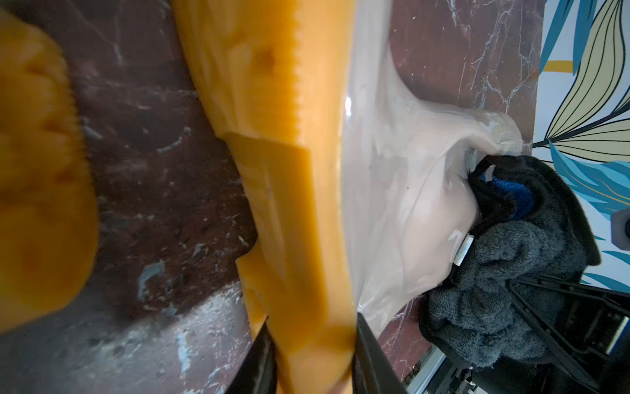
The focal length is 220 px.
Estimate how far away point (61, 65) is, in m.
0.069
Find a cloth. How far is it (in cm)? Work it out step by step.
Location: (532, 234)
Opposite edges: (480, 366), (552, 169)
Size in pixels = √((552 − 480)² + (366 − 169)²) = 210 px
Real size ≈ 17.3 cm
Depth = focal length × real size ÷ size in pixels = 220 × 17.3 ÷ 210 = 18.1 cm
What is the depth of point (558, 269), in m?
0.176
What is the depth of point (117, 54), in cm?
8.0
